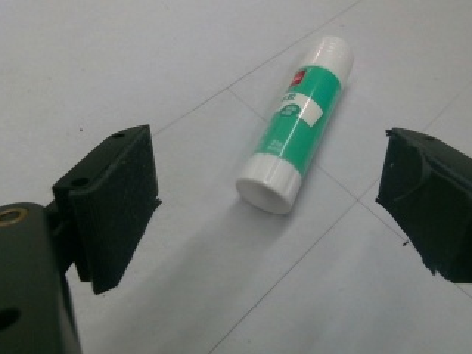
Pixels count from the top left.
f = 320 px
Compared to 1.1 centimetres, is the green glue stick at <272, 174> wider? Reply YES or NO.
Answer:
YES
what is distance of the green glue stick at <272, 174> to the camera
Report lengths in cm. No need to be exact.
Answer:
13 centimetres
